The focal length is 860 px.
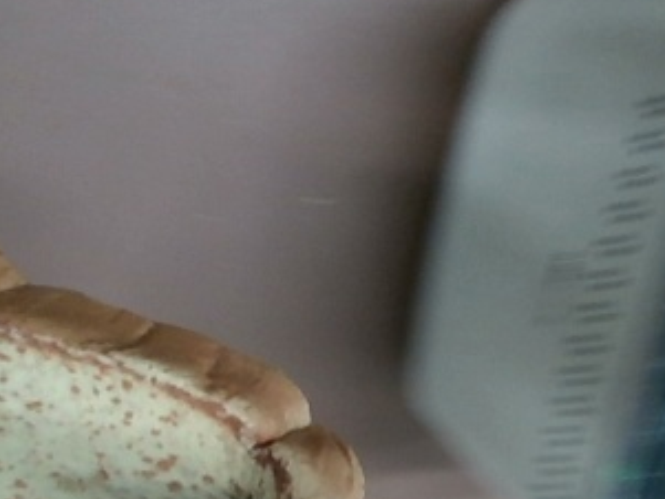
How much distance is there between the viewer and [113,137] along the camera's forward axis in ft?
1.226

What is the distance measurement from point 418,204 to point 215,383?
0.306 m

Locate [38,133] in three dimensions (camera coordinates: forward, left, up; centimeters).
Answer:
(36.2, 12.4, 4.9)

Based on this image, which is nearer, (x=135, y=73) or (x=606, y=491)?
(x=606, y=491)

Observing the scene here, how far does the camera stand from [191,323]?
41.5 centimetres

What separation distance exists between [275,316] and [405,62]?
0.140 meters

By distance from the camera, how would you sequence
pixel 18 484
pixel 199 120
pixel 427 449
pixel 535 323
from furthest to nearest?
pixel 427 449
pixel 199 120
pixel 535 323
pixel 18 484

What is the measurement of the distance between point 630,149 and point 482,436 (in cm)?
15.4

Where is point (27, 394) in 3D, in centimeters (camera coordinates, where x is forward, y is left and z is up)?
(14.5, 5.2, -2.4)

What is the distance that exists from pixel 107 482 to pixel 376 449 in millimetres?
347

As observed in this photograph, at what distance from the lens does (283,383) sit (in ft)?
0.492

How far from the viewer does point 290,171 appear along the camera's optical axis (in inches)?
16.06

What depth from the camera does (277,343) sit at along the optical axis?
0.435 m

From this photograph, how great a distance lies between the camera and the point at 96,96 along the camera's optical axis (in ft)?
1.198

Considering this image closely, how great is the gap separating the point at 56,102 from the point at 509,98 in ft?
0.656

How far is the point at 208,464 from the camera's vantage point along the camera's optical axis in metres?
0.144

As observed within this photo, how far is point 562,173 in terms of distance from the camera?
13.69 inches

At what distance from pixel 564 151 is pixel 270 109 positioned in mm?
134

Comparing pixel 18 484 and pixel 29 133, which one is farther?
pixel 29 133

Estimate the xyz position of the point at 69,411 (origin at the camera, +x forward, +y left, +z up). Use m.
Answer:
(0.145, 0.044, -0.027)

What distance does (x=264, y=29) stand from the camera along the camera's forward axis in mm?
381

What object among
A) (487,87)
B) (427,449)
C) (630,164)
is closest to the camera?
(630,164)
